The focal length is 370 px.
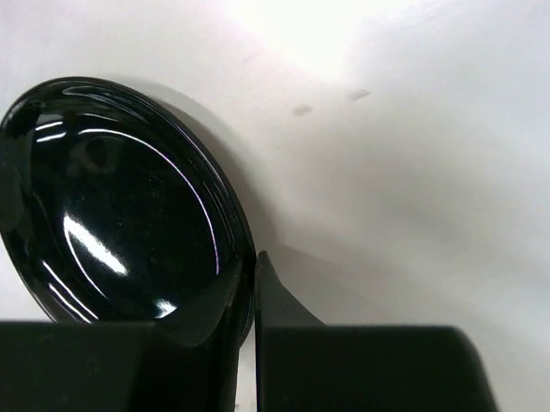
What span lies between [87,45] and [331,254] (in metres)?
0.14

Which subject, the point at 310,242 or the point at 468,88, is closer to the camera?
the point at 468,88

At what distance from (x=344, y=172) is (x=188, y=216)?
6.9 cm

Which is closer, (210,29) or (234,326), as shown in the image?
(234,326)

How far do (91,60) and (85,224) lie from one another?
76 millimetres

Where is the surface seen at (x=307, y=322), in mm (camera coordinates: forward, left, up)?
(76, -7, -24)

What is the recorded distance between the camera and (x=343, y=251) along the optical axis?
167 millimetres

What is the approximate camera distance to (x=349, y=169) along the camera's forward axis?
6.04 inches

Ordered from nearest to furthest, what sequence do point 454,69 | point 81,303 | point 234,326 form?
1. point 234,326
2. point 454,69
3. point 81,303

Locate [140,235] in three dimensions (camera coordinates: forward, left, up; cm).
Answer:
(16.8, 6.2, -1.4)

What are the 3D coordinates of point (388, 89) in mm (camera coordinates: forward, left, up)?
(139, -42, 44)

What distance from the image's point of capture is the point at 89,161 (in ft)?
0.54

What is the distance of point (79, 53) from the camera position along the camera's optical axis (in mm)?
164

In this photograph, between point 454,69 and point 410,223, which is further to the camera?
point 410,223

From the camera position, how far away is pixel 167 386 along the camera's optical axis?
38 millimetres

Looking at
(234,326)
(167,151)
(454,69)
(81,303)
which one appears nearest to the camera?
(234,326)

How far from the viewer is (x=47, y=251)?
183 mm

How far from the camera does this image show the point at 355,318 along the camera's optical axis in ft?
0.58

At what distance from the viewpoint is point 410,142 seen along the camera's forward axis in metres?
0.14

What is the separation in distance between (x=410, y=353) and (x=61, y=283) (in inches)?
7.83

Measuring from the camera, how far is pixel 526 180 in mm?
139

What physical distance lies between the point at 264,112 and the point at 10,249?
15.2 centimetres

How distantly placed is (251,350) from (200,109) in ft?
0.45
